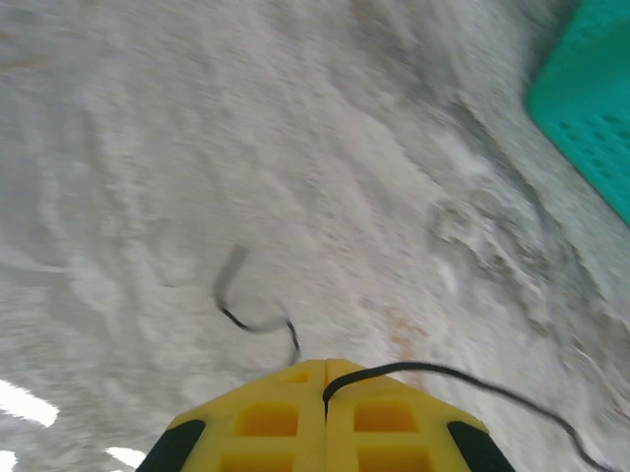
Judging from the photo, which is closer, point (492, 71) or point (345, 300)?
point (345, 300)

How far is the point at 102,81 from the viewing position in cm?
14.5

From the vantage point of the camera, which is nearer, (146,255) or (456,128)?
(146,255)

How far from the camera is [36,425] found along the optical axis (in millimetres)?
135

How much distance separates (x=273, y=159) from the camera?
168mm

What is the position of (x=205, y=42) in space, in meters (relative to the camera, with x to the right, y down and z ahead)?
(-0.047, -0.080, 0.159)

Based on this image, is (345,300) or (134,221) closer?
(134,221)

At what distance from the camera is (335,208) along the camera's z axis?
0.178 m

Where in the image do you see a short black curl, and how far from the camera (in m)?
(236, 322), 0.161 m

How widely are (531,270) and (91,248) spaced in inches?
8.73

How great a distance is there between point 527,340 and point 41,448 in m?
0.233

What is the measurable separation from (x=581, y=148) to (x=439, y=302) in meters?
0.118

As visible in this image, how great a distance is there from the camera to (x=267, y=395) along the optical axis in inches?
2.86

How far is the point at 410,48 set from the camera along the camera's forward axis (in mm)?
195

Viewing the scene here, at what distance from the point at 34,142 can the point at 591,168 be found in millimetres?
272

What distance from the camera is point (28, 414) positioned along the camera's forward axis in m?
0.134

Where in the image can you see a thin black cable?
(463, 379)

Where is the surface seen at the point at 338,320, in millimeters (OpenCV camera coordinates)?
(8, 38, 177)

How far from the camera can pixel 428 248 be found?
0.196 meters
